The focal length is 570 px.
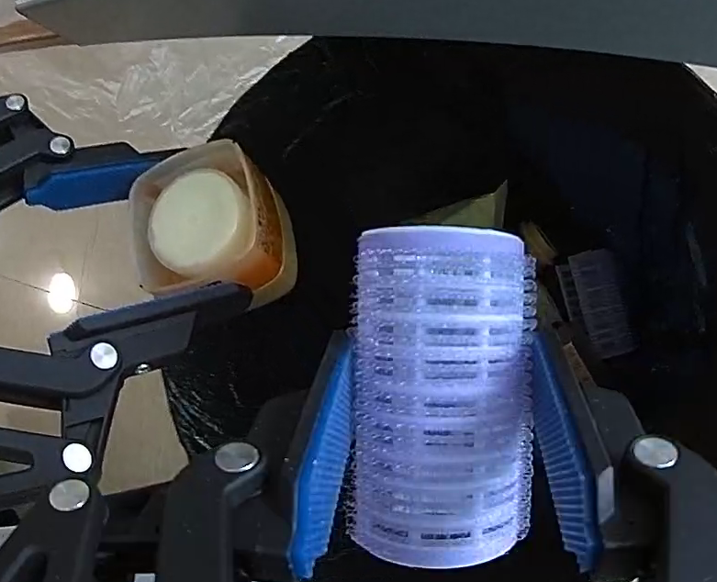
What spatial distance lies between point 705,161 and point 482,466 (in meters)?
0.129

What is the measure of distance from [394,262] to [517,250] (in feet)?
0.081

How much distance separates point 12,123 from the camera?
156mm

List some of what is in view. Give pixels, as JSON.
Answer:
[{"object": "lilac mesh roller", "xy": [442, 397]}]

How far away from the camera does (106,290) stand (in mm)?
1201

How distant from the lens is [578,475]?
2.98 inches

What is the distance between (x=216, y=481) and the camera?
0.077 m

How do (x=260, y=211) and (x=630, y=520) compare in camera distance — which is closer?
(x=630, y=520)

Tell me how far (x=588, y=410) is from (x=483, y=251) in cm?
3.6

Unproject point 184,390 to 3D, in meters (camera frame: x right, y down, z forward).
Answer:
(-0.068, 0.039, 0.209)

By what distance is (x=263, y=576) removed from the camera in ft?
0.230

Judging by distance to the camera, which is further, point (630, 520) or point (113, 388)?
point (113, 388)

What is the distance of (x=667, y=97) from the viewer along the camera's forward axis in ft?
0.505

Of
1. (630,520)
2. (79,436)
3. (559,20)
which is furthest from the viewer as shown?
(79,436)

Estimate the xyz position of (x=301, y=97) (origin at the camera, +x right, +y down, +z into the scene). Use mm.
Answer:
(-24, -77, 218)

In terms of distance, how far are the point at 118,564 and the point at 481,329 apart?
0.249 feet

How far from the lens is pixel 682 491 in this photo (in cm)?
6.4

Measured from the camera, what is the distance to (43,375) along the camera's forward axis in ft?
0.403
